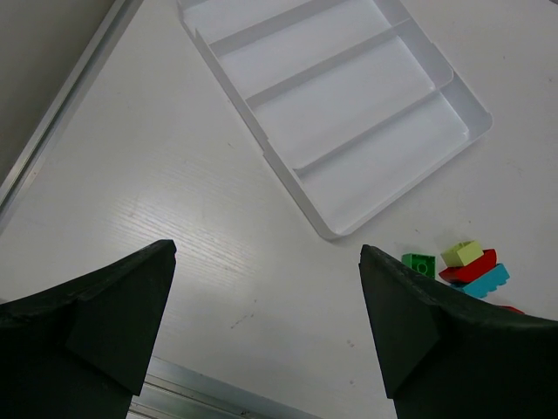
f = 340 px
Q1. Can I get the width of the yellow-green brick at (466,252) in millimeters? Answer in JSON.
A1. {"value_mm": 25}

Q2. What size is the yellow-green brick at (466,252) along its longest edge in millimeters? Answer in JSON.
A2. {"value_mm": 45}

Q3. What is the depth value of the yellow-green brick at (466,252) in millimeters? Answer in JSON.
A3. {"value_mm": 399}

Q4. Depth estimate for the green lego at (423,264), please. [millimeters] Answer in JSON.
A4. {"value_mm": 398}

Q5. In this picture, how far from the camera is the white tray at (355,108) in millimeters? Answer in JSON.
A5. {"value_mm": 442}

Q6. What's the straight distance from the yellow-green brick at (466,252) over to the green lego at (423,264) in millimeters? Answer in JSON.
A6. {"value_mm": 53}

